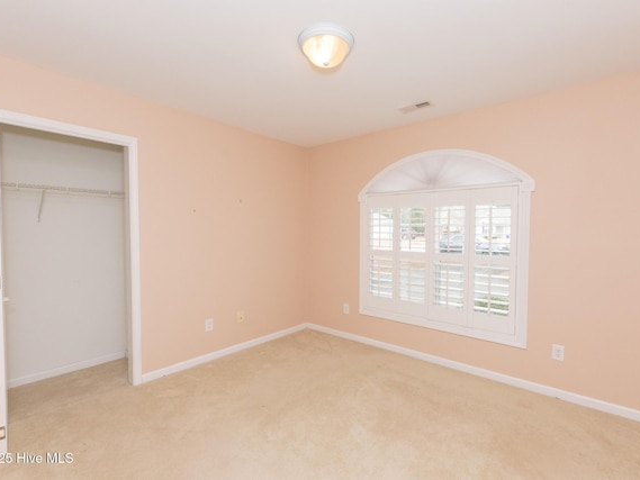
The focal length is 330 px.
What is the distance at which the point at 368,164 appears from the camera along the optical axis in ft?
12.6

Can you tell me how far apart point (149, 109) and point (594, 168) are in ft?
12.1

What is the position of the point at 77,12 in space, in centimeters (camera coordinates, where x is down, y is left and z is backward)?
(-121, 129, -180)

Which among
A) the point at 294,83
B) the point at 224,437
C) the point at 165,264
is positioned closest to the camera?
the point at 224,437

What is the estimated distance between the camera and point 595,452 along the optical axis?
1.97 metres

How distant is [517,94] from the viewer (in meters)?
2.68

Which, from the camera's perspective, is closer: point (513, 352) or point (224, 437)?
point (224, 437)

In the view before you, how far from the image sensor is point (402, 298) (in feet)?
11.8

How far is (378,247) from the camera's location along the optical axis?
149 inches

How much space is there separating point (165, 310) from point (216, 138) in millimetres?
1788

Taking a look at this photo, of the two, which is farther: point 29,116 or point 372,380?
point 372,380

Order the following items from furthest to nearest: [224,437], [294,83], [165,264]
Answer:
1. [165,264]
2. [294,83]
3. [224,437]

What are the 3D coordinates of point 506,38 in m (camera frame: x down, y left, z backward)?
(-1.20, -1.11, -1.93)

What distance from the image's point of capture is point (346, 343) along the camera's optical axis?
393 cm

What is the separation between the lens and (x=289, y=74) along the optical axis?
242 cm

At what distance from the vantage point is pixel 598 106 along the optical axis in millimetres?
2413

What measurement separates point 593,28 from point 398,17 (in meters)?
1.11

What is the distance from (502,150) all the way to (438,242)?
3.30ft

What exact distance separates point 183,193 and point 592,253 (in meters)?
3.53

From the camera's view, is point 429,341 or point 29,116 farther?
point 429,341

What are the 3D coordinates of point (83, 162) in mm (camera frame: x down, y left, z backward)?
(-760, 2307, -3321)

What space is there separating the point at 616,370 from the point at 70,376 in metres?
4.59

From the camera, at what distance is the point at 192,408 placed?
2.53 metres
